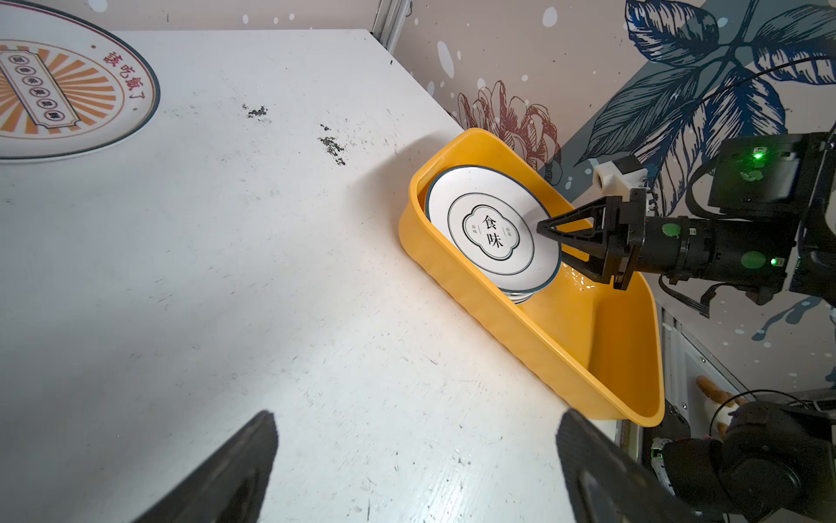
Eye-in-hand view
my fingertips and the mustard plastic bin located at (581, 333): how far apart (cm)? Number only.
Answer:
40.9
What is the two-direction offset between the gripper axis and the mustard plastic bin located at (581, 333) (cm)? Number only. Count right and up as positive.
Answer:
(24.2, -19.4)
